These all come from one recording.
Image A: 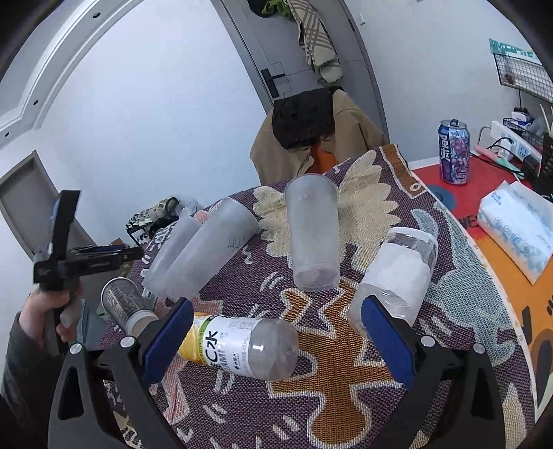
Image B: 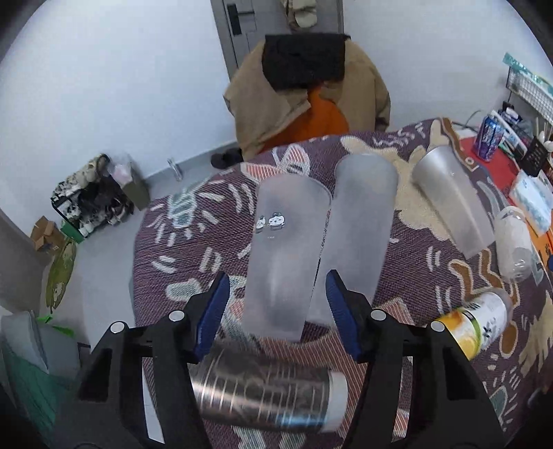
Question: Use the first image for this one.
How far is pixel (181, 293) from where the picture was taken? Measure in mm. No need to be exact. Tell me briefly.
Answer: About 296 mm.

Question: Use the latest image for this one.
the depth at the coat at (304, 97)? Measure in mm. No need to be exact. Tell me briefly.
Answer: About 671 mm from the camera.

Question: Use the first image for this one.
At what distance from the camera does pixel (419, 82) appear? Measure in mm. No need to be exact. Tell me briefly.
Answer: About 715 mm from the camera.

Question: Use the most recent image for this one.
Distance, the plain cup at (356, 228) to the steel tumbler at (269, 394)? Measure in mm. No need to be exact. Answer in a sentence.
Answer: It comes to 160 mm.

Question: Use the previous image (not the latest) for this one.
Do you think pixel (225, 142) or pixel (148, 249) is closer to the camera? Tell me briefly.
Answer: Should be pixel (148, 249).

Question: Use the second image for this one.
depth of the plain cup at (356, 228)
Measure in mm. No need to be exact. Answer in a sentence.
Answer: I'd say 192 mm.

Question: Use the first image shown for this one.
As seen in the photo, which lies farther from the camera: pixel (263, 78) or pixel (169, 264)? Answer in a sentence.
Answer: It would be pixel (263, 78).

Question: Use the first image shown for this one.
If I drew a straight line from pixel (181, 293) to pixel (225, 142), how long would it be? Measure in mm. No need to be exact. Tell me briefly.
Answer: ~1481 mm

